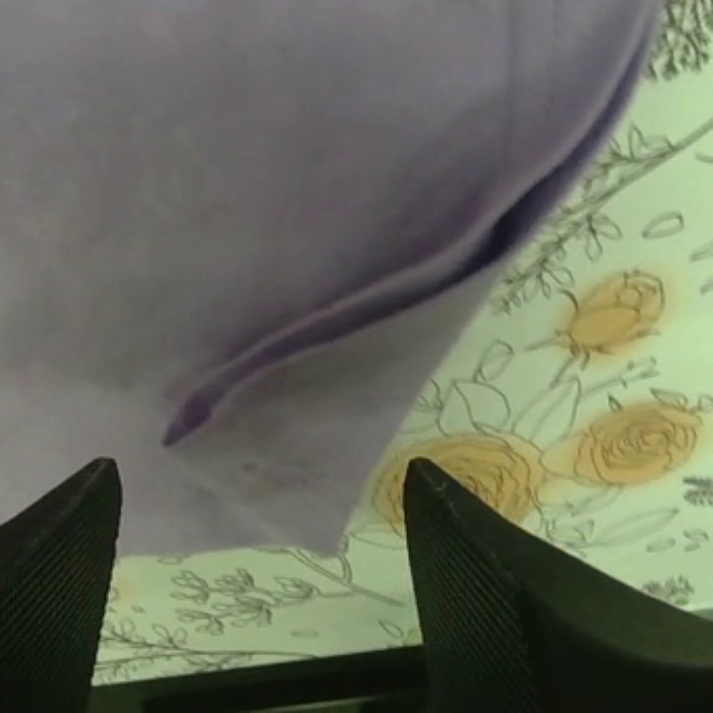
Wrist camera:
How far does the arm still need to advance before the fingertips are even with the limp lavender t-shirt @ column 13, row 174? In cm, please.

Approx. 3.3 cm.

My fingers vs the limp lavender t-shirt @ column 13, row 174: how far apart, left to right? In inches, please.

It's 1.6 in left.

